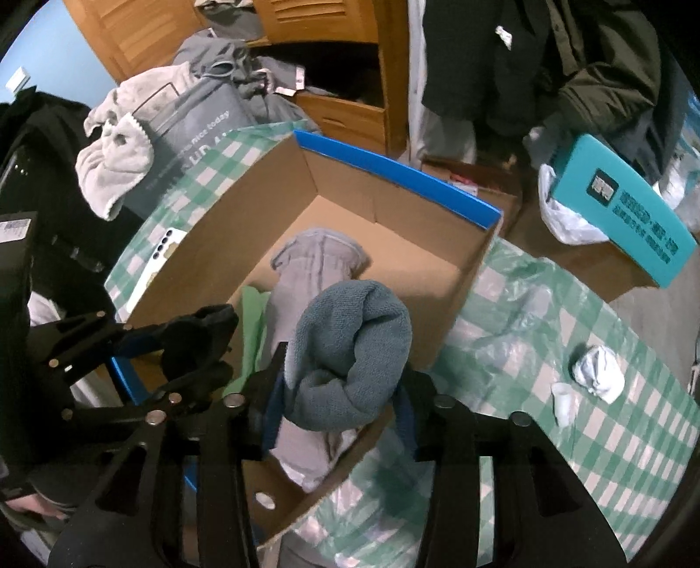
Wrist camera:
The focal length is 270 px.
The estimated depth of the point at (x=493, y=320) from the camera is 237 millimeters.
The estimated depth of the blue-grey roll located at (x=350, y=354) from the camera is 102 millimeters.
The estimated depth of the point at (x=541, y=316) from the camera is 211 millimeters.
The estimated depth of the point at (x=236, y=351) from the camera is 282 millimeters.
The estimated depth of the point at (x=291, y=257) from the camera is 245 millimeters.
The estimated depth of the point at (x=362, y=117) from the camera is 672 millimeters.
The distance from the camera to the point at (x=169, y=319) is 243 millimeters.
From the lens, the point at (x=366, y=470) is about 209 millimeters away.
